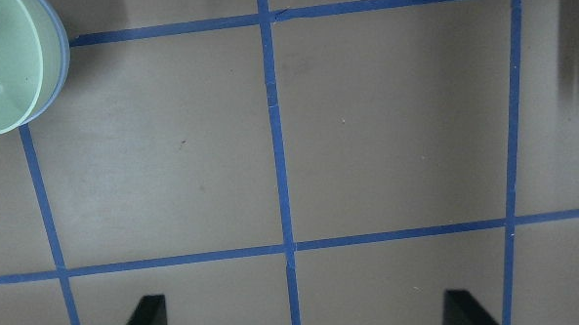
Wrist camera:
> Vertically, in the gripper's view, how far is the green bowl near (11, 50) from the jaws' center line? Give it in inches. Answer in a sentence.
In the eye-in-hand camera, the up/down gap between the gripper's aim and the green bowl near (11, 50) is 4.3 inches up.
> Looking down the gripper's axis, how far ahead of the tips is the green bowl near (11, 50)? Give it in inches. Answer in a sentence.
The remaining forward travel before the fingers are even with the green bowl near (11, 50) is 10.6 inches.
> Is the green bowl near (11, 50) found on the right side of the jaws from the camera's view? True or false?
false
